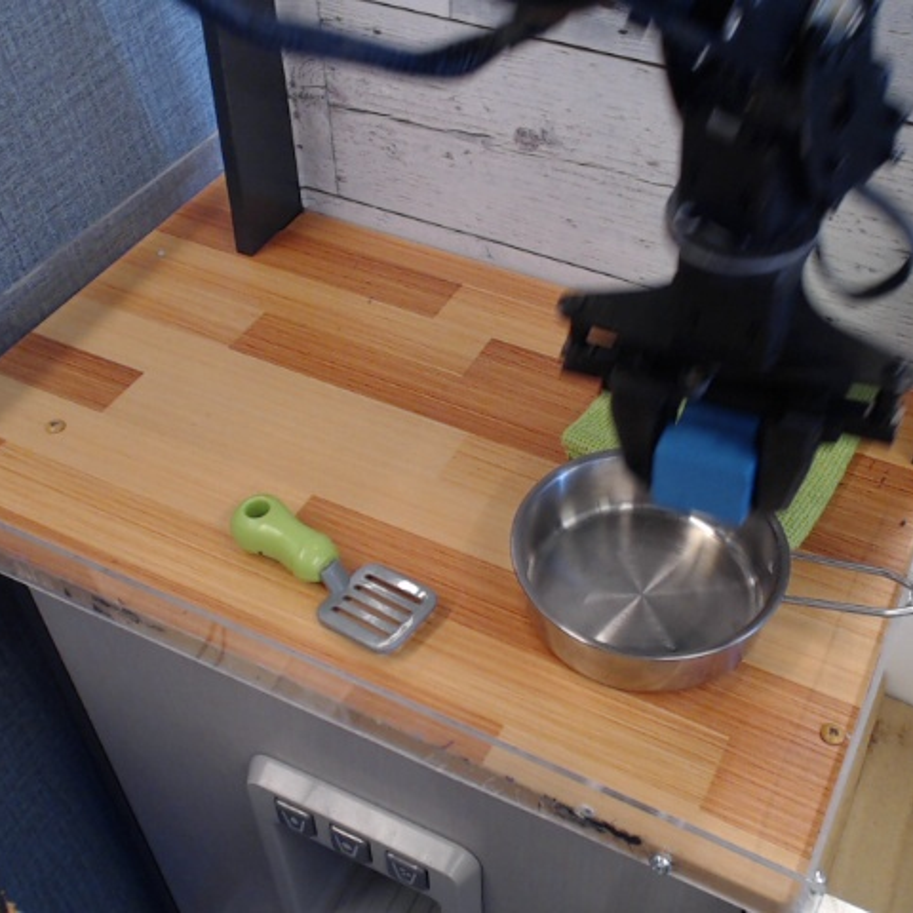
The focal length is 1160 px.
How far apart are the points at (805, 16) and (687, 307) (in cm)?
10.0
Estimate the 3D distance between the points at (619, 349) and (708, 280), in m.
0.049
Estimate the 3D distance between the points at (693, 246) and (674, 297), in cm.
5.3
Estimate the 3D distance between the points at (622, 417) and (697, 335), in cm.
4.4
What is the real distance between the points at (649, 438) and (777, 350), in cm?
5.2
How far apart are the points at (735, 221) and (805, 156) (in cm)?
2.9
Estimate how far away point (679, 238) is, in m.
0.298
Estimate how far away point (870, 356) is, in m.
0.329
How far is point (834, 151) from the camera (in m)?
0.270
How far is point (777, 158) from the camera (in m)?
0.269
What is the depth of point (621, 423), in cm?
36.3
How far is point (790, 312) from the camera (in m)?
0.342
